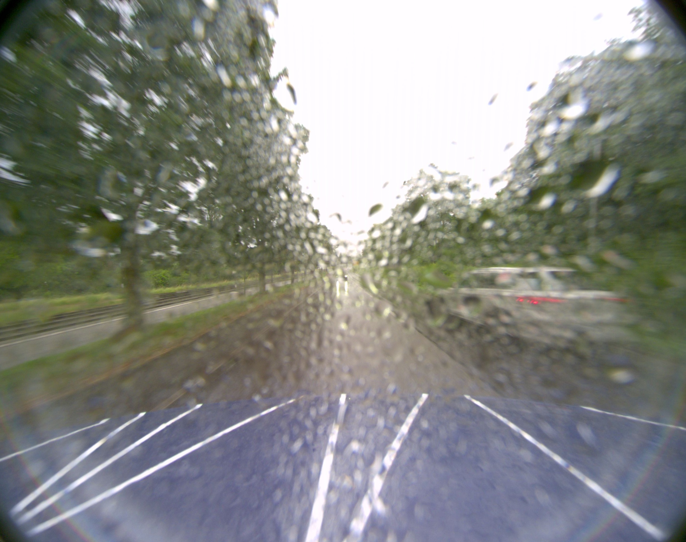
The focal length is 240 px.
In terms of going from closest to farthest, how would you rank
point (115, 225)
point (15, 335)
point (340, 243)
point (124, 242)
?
point (124, 242)
point (115, 225)
point (15, 335)
point (340, 243)

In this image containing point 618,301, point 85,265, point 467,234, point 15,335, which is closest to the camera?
point 618,301

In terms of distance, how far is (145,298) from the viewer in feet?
86.7

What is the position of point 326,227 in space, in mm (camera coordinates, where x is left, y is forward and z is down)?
(4586, 61040, -11631)

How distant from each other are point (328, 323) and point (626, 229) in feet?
50.6

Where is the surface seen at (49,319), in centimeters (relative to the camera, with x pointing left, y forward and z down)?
(2105, 1719, 327)

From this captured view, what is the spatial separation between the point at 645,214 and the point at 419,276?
13.6 metres

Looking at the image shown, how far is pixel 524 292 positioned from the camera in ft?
13.1

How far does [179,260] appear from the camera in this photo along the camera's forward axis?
8.80 meters

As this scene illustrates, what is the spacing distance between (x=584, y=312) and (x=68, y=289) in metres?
61.5

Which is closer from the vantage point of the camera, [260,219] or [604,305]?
[604,305]

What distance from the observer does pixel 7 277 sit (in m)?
27.4

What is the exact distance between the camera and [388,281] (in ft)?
93.6

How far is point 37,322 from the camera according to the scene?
16469 mm

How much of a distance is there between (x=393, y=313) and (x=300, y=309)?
4162 millimetres

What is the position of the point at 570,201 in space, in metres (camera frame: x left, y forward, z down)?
(-10.00, 10.66, -3.21)

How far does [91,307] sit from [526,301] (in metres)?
29.5

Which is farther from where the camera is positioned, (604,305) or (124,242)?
(124,242)

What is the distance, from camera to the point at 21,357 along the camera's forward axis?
9.47 meters

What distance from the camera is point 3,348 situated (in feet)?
33.6

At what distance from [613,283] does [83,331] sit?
19.9m

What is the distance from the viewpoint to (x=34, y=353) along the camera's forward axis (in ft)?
32.3
